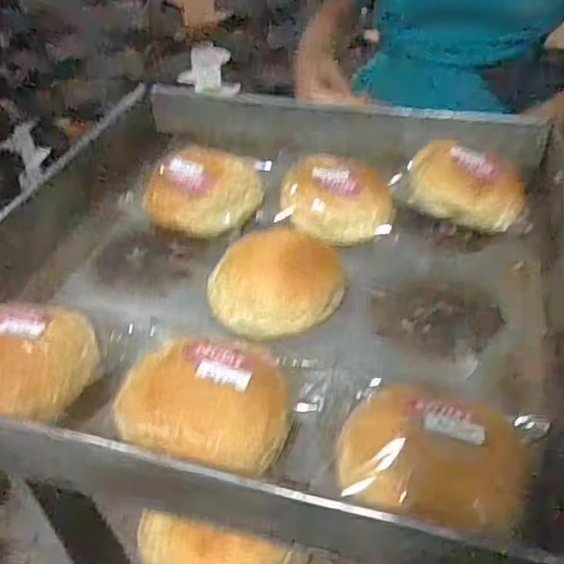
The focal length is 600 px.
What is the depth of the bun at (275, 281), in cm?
44.1
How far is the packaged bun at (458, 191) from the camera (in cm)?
50.5
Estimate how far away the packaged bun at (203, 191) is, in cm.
50.2
